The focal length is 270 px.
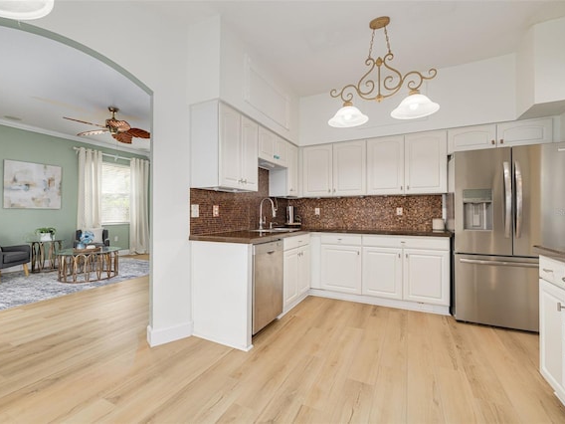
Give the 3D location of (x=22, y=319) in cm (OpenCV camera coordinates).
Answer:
(-286, 119, 286)

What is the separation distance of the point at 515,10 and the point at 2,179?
806 cm

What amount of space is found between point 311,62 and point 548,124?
2713 mm

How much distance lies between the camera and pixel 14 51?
9.62 feet

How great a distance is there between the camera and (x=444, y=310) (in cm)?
324

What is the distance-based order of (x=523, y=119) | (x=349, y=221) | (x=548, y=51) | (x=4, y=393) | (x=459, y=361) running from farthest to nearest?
(x=349, y=221), (x=523, y=119), (x=548, y=51), (x=459, y=361), (x=4, y=393)

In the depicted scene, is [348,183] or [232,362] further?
[348,183]

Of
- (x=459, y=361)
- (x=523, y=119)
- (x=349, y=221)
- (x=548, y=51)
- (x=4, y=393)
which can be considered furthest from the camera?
(x=349, y=221)

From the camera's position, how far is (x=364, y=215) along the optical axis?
412 cm

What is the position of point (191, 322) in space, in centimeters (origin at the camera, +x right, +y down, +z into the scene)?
(-89, 108, 260)

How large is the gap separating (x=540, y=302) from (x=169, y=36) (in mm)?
3670

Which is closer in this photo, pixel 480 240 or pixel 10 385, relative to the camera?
pixel 10 385

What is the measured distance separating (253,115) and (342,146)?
159cm

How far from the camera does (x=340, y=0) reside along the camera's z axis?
2315 millimetres

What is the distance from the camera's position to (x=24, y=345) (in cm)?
233

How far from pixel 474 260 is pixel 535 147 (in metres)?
1.25

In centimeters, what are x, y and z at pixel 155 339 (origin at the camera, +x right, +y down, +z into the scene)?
(-113, 113, 235)

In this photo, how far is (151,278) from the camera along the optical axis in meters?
2.35

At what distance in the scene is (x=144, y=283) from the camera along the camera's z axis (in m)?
4.40

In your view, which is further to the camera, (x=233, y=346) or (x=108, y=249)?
(x=108, y=249)

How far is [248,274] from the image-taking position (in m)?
2.32

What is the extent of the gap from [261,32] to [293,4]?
466 mm

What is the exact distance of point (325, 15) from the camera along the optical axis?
249cm
